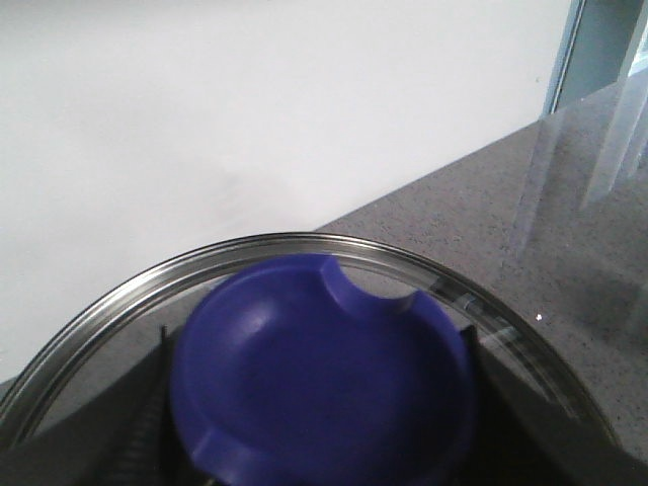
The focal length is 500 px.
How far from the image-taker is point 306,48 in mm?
410

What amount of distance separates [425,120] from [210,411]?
513 millimetres

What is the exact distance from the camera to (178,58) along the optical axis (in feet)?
1.136

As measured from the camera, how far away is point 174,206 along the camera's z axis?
0.395 meters

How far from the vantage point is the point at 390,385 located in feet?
0.315

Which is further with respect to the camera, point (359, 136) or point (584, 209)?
point (584, 209)

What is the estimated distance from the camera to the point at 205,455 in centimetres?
8.2

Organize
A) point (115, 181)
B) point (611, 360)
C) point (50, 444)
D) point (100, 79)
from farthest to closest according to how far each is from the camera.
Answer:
1. point (611, 360)
2. point (115, 181)
3. point (100, 79)
4. point (50, 444)

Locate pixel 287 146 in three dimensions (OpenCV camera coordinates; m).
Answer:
(-0.033, -0.068, 0.442)

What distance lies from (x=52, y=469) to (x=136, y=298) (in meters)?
0.118

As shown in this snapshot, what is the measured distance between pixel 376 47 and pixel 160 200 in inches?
9.35

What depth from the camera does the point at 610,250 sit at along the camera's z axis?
488mm

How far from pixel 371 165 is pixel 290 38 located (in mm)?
177

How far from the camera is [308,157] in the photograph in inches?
18.28

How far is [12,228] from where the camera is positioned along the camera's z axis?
326mm

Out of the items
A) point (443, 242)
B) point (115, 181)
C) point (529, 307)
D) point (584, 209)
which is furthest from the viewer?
point (584, 209)

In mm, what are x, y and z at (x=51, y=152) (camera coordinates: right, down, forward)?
(-174, -45, 320)

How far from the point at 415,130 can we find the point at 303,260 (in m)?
0.474

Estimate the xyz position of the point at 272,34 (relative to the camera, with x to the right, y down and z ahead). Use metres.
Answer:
(-0.040, -0.144, 0.385)

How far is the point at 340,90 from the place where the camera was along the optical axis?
1.494 ft

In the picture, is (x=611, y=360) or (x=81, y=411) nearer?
(x=81, y=411)

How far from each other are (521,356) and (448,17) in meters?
0.415
